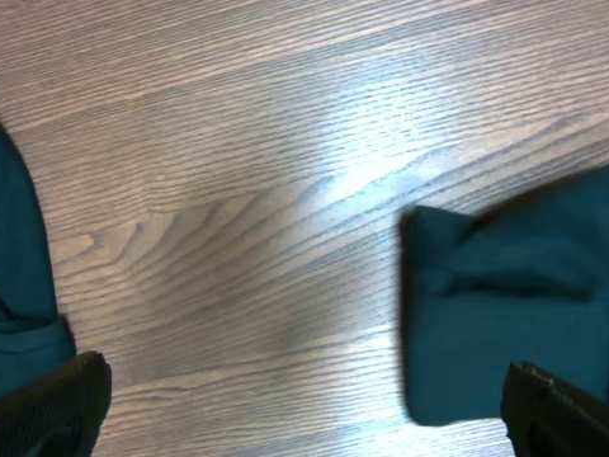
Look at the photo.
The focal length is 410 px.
I'd like the distance from the camera to the point at (x=596, y=314). Give it in cm. Just the number. Answer: 29.7
I'd like the distance from the camera to the point at (x=448, y=125). Give it in cm. Just the number. Answer: 30.1
I'd like the distance from the camera to the point at (x=491, y=231). Give it in cm. Just the number. Answer: 29.1
I'd like the distance from the camera to the point at (x=58, y=39). Give it in cm. Just the number. Answer: 30.2
I'd like the distance from the camera to the point at (x=310, y=310). Give it in cm. Just the number. Answer: 31.4
I'd like the distance from the camera to the point at (x=203, y=384). Give it in cm. Just the number. Answer: 32.1
